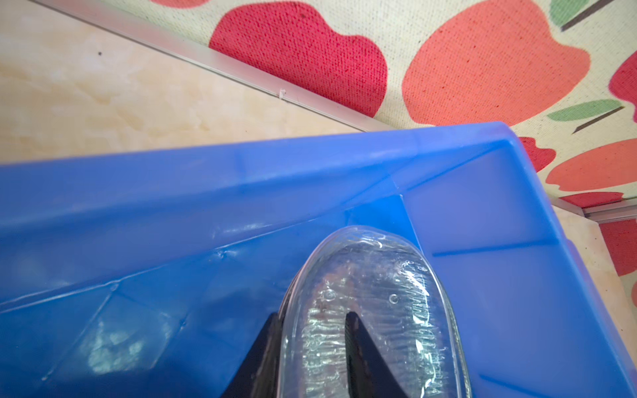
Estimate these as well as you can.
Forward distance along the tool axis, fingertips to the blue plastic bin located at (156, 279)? 25 millimeters
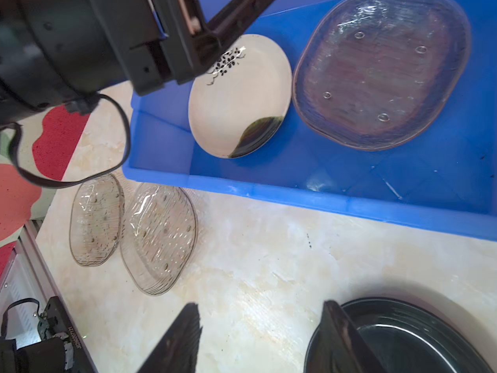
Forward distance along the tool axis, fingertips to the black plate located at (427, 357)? 61 millimeters
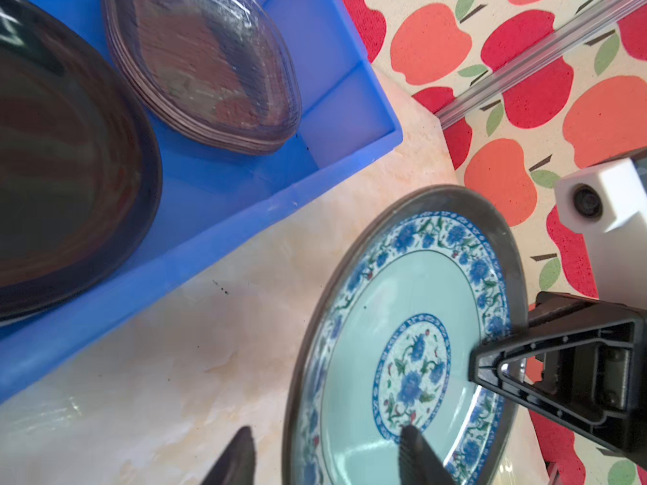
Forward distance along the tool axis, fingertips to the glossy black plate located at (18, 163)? 97 millimeters
